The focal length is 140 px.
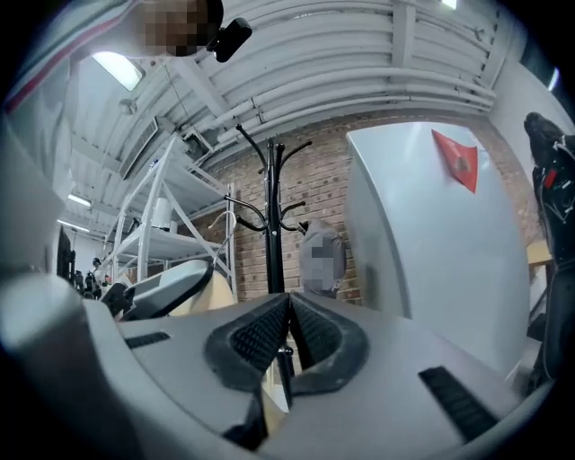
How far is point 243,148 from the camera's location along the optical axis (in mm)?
1387

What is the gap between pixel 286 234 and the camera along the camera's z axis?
3.166ft

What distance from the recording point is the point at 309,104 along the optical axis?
3.103 feet

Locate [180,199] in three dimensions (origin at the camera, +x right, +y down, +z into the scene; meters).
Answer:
(-0.948, -0.245, 1.003)

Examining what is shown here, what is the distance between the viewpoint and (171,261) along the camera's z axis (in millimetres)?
1241

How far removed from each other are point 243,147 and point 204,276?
1.673 m

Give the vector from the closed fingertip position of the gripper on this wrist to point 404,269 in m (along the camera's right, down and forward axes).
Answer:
(0.217, 0.023, 0.088)

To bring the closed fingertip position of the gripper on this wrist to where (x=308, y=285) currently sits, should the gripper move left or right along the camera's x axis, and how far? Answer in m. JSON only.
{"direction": "right", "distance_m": 0.057}

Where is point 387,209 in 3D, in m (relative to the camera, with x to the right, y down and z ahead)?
(0.193, -0.035, 0.227)

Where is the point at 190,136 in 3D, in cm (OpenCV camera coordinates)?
(-102.5, -96.1, 108.2)

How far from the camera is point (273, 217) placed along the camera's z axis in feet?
1.382

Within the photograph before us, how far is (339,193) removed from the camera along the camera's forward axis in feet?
2.998

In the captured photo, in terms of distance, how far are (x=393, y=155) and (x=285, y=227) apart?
353mm

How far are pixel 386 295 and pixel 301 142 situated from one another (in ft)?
4.286

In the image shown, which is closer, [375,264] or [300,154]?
[375,264]

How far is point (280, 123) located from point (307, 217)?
3.105 feet

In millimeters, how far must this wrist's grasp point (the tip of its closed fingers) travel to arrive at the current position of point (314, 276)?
228

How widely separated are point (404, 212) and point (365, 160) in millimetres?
142

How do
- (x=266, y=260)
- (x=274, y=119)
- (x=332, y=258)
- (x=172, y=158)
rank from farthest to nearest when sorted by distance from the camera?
(x=274, y=119) → (x=172, y=158) → (x=266, y=260) → (x=332, y=258)

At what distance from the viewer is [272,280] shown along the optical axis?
400mm

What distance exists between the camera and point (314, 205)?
37.39 inches

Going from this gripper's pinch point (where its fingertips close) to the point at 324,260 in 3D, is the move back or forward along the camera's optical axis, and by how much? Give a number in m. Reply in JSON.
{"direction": "forward", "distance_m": 0.218}

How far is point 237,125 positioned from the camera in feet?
1.255

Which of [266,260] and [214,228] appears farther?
[214,228]

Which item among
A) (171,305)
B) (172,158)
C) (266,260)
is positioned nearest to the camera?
(171,305)

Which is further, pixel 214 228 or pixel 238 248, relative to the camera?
pixel 214 228

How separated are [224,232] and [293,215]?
0.649m
